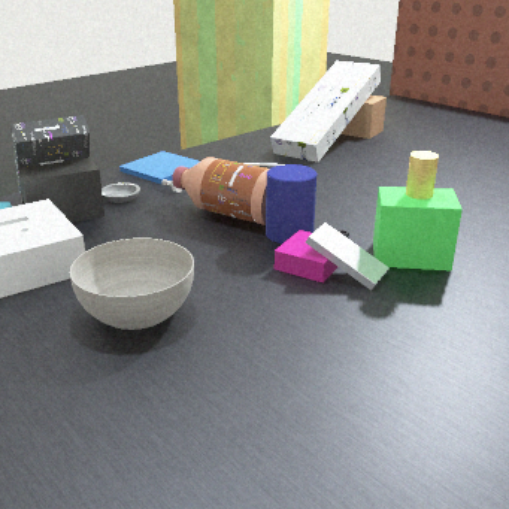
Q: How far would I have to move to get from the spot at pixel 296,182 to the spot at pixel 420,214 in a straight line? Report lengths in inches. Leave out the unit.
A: 5
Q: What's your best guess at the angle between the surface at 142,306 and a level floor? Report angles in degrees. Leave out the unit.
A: 81
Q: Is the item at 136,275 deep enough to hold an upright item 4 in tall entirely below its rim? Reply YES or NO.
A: NO.
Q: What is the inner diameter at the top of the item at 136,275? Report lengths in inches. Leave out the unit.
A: 4
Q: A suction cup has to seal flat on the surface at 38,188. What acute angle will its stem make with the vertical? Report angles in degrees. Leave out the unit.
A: 90
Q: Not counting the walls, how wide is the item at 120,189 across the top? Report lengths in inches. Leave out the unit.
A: 2
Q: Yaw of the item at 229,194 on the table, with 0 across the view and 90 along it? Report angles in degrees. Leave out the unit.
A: 32
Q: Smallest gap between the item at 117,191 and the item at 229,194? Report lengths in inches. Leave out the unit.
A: 2
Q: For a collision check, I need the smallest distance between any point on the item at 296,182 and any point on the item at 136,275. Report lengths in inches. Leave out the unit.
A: 6
